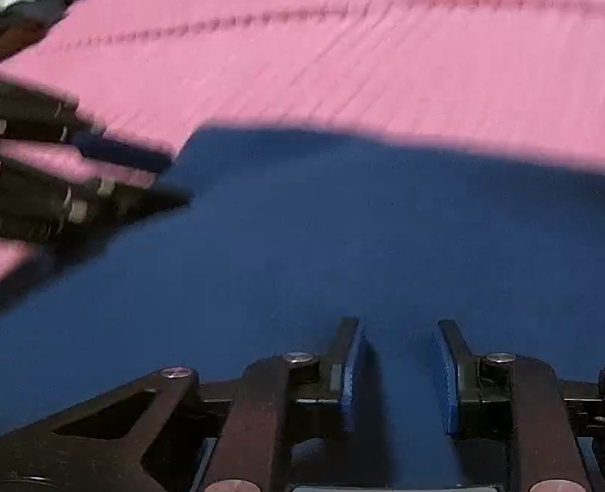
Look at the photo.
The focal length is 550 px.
How far does the camera sit from the point at (467, 72)?
a. 161.5cm
b. 74.1cm
c. 34.0cm
c
depth from camera for the point at (102, 54)
a. 53.3cm
b. 115.3cm
a
How far is the point at (275, 27) from where the picture was taken?
a. 21.7cm
b. 31.6cm
c. 46.0cm
d. 14.9cm
c
